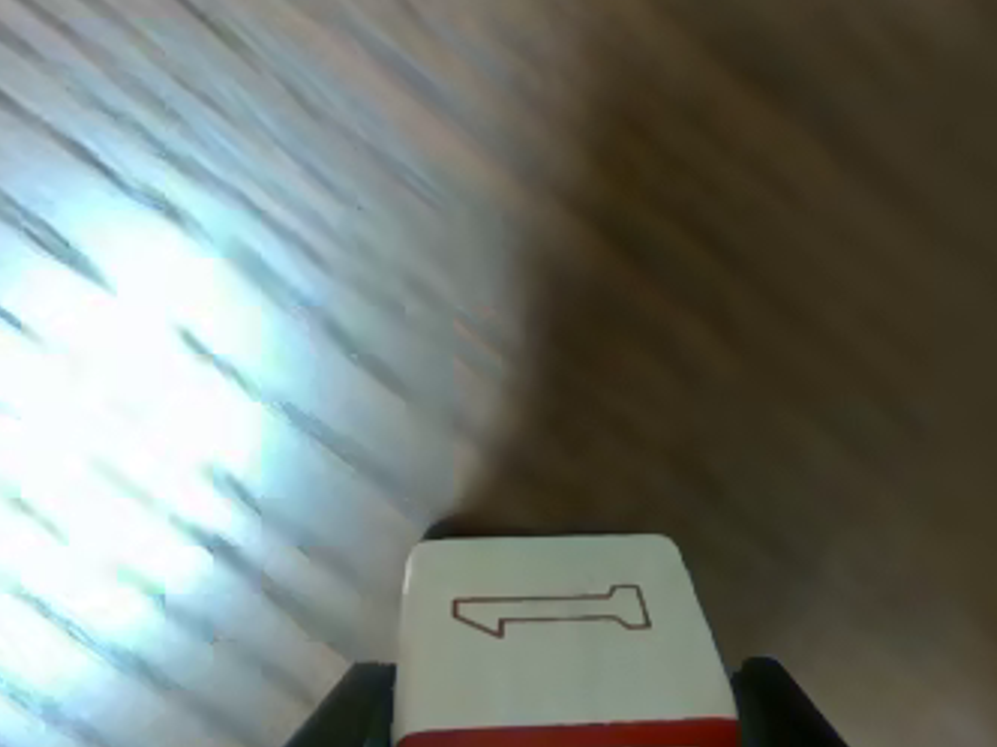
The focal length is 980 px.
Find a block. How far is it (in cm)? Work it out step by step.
Position in the image: (566, 706)
Opposite edges: (394, 720), (734, 720)
Span in pixels = 734 − 394 = 340 px
Physical span ≈ 2.7 cm
Distance = focal length × physical span ÷ span in pixels = 980 × 2.7 ÷ 340 = 7.8 cm
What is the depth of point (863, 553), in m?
0.112
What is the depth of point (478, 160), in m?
0.096
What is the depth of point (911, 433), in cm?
10.7
